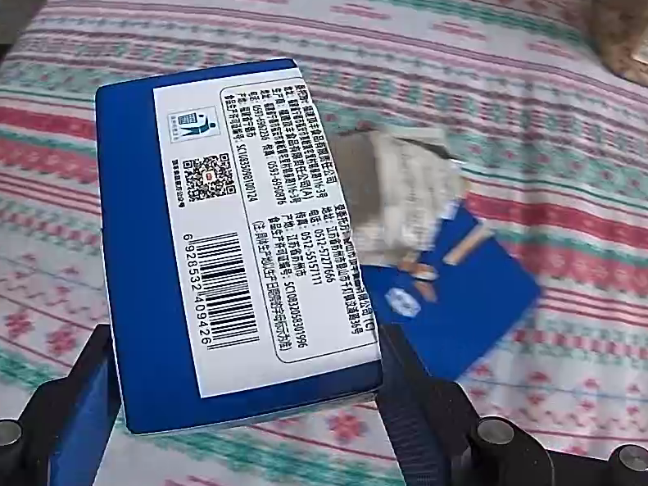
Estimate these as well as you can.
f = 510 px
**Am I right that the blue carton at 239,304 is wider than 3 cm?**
Yes.

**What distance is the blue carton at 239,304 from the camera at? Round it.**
10 cm.

